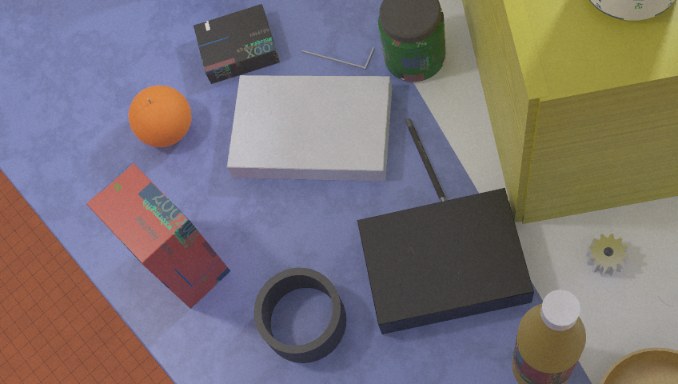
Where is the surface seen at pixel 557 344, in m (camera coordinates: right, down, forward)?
(0.187, 0.130, 0.777)

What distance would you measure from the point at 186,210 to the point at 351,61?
0.888 feet

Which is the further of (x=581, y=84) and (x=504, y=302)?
(x=504, y=302)

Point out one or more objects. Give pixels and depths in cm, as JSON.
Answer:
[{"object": "bottle", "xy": [549, 341], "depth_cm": 77.6}]

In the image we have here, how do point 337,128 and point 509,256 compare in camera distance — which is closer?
point 509,256

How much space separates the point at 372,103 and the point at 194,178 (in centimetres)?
23.0

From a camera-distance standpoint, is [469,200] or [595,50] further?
[469,200]

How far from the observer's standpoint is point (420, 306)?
94.1cm

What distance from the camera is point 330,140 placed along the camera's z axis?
104.1 centimetres

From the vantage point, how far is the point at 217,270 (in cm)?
100.2

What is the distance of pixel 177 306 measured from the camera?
1.023m

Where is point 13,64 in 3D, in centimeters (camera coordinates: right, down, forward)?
(-42.3, -16.6, 118.1)

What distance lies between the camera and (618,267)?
95.8cm

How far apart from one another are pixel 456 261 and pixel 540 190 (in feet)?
0.376

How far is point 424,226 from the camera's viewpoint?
3.197ft

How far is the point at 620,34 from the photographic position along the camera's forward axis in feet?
2.478

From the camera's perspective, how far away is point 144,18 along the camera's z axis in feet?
3.873

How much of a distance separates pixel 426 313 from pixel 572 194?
0.640 feet
